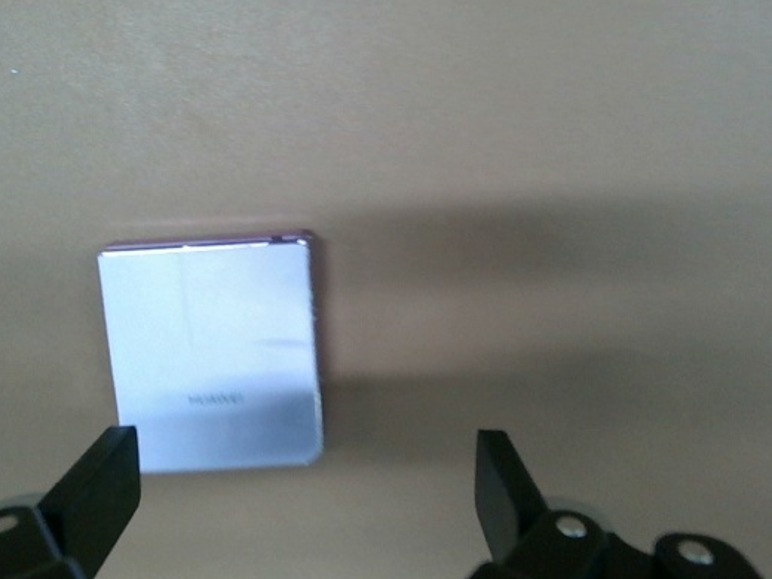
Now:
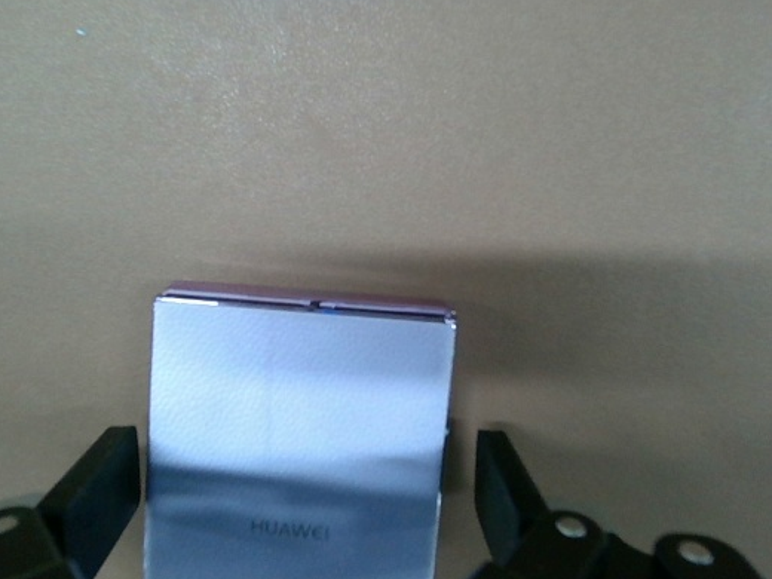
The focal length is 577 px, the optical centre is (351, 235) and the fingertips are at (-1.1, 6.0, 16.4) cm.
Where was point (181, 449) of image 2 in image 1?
[134, 353]
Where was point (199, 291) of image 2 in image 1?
[127, 245]
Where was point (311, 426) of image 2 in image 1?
[219, 328]
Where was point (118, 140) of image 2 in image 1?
[55, 146]
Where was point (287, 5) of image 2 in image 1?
[161, 32]
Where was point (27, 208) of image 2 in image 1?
out of view
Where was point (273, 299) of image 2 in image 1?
[178, 243]
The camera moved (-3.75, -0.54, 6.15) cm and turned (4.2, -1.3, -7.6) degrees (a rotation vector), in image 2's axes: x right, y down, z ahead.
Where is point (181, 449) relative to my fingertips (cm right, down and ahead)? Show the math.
Same point in image 1: (134, 353)
Lens distortion: small
With the camera's turn undone = (134, 353) rotated by (-4.2, 1.3, 7.6) degrees = (129, 367)
Parallax in y = 367 - 449 = -82 px
Pixels from centre = 367 - 235 = 132 px
Depth = (focal length · move down - pixels from centre · move ahead) / parallax = (577 · (-0.54) - 132 · 6.15) / (-82) = (-311.58 - 811.8) / (-82) = -1123.38 / (-82) = 13.7 cm
Right of the camera = (x - centre x) · depth / focal length = (181 - 351) · 13.7 / 577 = -4.0 cm
Down from the camera = (y - centre y) · depth / focal length = (449 - 235) · 13.7 / 577 = 5.1 cm
Offset = (right, down, depth) - fingertips = (-4.0, 5.1, 13.7) - (-1.1, 6.0, 16.4) = (-2.9, -0.9, -2.7) cm
Between the fingers? maybe
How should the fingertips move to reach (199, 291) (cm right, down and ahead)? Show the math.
Same point in image 1: (127, 245)
Lens distortion: small
With the camera's turn undone = (127, 245) rotated by (-4.2, 1.3, 7.6) degrees = (139, 258)
Parallax in x = 139 - 199 = -60 px
Pixels from centre = 139 - 351 = -212 px
Depth = (focal length · move right - pixels from centre · move ahead) / parallax = (577 · (-3.75) - (-212) · 6.15) / (-60) = (-2163.75 - (-1303.8)) / (-60) = -859.95 / (-60) = 14.3 cm
Right of the camera = (x - centre x) · depth / focal length = (199 - 351) · 14.3 / 577 = -3.8 cm
Down from the camera = (y - centre y) · depth / focal length = (291 - 235) · 14.3 / 577 = 1.4 cm
Offset = (right, down, depth) - fingertips = (-3.8, 1.4, 14.3) - (-1.1, 6.0, 16.4) = (-2.7, -4.6, -2.1) cm
Between the fingers? no
